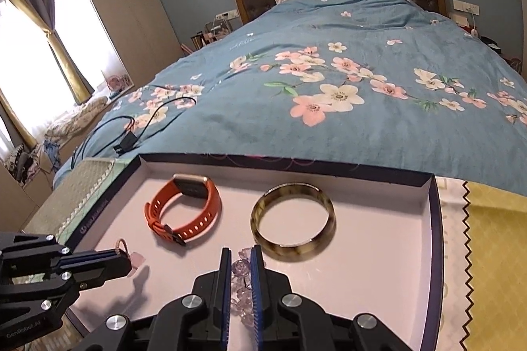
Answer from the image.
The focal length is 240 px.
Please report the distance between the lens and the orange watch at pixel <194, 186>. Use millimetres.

213 millimetres

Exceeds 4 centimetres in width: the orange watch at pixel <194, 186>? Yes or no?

Yes

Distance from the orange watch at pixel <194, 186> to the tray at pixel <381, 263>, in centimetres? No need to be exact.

16 centimetres

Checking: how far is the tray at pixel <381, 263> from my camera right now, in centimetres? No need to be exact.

13 centimetres

